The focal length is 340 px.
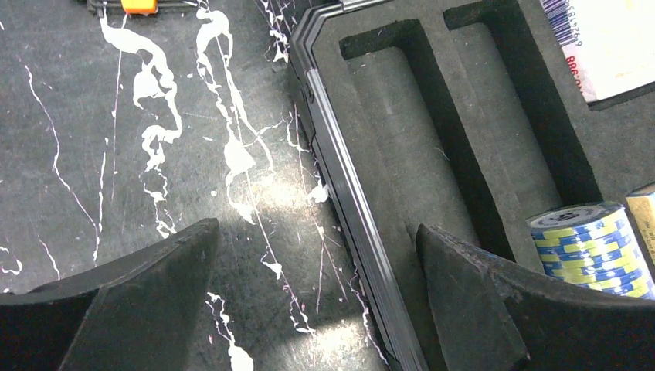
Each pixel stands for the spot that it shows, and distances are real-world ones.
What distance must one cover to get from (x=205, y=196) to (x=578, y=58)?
0.191 m

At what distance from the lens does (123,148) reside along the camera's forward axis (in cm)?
17.2

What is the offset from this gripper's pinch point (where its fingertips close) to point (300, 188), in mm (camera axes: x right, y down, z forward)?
(-9, -18, 33)

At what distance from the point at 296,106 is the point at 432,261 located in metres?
0.104

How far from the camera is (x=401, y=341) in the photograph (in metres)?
0.136

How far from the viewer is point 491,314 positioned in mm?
86

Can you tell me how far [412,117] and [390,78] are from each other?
0.073 feet

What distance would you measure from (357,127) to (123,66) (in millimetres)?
132

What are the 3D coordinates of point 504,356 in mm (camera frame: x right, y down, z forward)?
(44, 41, 80)

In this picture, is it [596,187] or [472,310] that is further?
[596,187]

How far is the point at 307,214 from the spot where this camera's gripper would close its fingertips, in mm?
33

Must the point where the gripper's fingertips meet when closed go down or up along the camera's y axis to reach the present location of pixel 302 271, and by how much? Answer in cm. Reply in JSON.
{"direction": "down", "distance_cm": 2.6}

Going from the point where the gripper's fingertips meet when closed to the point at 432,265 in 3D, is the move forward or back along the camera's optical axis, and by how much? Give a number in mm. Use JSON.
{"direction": "back", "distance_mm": 19}

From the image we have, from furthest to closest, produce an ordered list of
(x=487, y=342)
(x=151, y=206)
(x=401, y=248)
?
(x=151, y=206), (x=401, y=248), (x=487, y=342)

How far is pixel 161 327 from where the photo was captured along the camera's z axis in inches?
3.88

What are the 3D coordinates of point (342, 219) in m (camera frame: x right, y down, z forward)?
(0.010, 0.015, 0.166)

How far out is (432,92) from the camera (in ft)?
0.509

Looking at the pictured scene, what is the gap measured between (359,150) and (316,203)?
0.183ft

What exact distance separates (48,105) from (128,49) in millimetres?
49

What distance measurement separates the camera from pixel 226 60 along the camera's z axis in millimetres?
185

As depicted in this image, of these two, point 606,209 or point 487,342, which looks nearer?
point 487,342

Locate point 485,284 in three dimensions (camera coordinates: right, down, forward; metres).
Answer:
(0.044, 0.025, 0.088)

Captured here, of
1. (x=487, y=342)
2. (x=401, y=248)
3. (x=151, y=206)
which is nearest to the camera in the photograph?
(x=487, y=342)

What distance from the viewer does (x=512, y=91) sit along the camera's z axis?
6.77 inches

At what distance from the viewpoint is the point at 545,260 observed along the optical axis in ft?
0.458

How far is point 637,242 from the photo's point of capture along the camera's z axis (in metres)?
0.146
